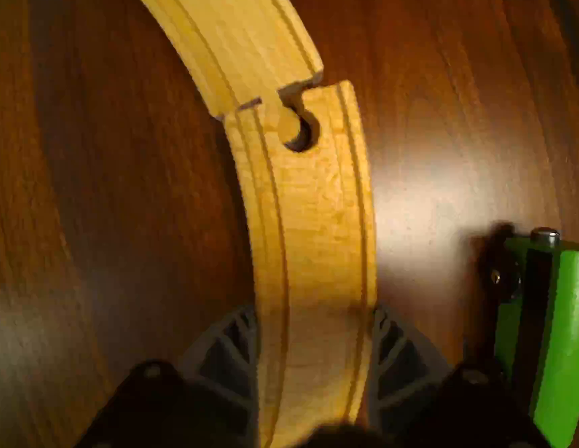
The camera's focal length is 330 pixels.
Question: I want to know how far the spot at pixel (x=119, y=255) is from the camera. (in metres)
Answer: 0.12 m

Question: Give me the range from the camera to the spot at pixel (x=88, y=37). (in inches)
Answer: 5 in

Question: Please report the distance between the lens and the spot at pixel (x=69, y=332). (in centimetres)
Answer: 13 cm

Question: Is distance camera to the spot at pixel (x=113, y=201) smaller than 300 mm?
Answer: yes

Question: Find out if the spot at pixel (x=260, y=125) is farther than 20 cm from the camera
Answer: no

